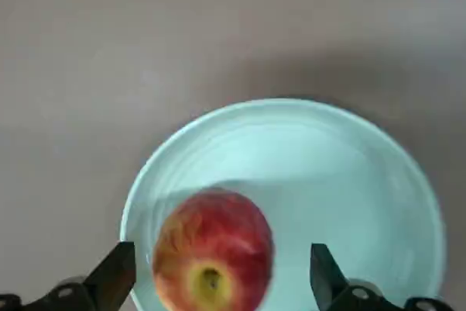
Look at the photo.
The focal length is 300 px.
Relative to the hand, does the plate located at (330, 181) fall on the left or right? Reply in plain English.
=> The side of the gripper that the plate located at (330, 181) is on is the right.
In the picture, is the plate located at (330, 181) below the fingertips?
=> No.
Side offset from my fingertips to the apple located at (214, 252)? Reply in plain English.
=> The TCP must translate sideways to align with the apple located at (214, 252), by 5 mm to the left.
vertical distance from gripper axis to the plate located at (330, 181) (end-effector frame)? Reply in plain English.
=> In gripper coordinates, the vertical delta from the gripper's pointing axis to the plate located at (330, 181) is 26 mm up.
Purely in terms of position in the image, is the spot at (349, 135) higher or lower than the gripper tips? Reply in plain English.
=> In the image, the spot at (349, 135) appears higher than the gripper tips.
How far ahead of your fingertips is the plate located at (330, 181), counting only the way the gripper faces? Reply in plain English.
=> In the pointing direction, the distance still to close between the jaws and the plate located at (330, 181) is 43 mm.
